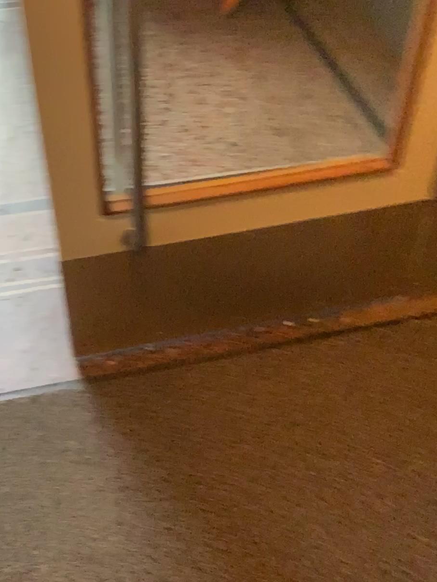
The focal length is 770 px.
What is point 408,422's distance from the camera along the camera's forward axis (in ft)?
5.58

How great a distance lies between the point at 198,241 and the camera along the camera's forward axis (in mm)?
1671

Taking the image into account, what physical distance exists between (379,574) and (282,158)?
4.66 ft

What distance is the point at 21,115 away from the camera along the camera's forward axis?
2640 mm

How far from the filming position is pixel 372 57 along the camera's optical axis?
9.58 feet

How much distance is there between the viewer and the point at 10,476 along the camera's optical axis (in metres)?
1.55

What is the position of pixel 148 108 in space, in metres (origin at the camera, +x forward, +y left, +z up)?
(2.66, 0.24, 0.62)

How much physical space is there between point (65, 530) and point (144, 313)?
1.81 feet

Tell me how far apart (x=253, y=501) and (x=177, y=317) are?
0.51 meters

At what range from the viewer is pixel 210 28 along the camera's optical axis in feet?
10.4

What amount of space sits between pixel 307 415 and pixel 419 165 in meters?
0.61

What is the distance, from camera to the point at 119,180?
185 cm

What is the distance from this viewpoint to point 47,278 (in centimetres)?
202

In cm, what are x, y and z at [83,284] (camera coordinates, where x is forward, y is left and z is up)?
(167, 30, 1)

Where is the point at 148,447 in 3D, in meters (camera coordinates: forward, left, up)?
(1.62, 0.15, -0.34)

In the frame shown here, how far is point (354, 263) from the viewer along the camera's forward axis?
6.23ft

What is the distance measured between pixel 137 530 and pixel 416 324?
0.88 metres
